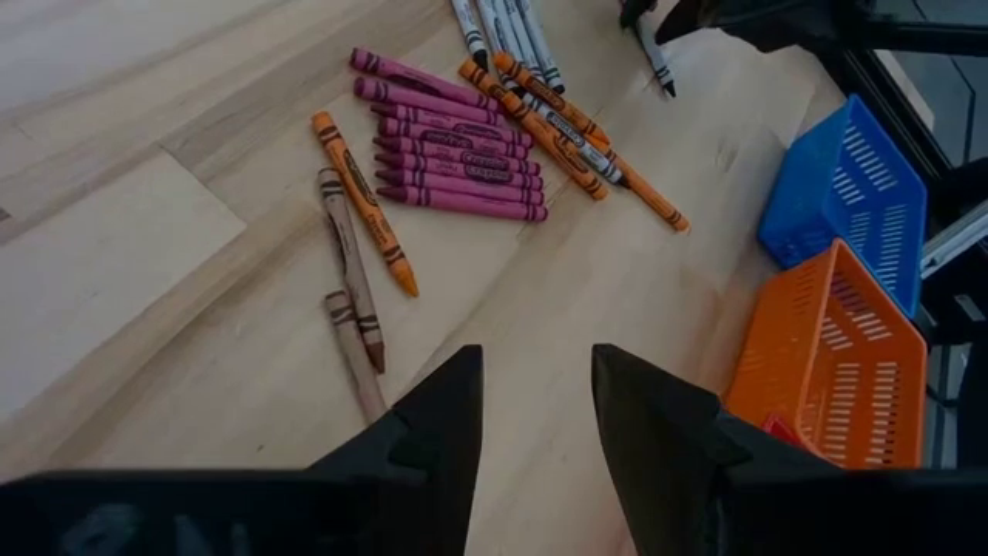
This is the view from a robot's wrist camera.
**If a cursor that belongs on the orange crayon at (x=561, y=147) sat on the brown crayon at (x=337, y=300) instead, which way would it be off, left or right?**
left

**If the image is covered over from the bottom upward, is the orange crayon at (x=561, y=147) hidden before the brown crayon at (x=337, y=300)?**
no

**If a tool sweeps the orange crayon at (x=561, y=147) rightward in the camera image, does the orange crayon at (x=561, y=147) get closer to the brown crayon at (x=337, y=300)?**
no

**Treating the picture as a map oriented with north at the top, which is further south: the brown crayon at (x=337, y=300) or the orange crayon at (x=561, y=147)?**
the brown crayon

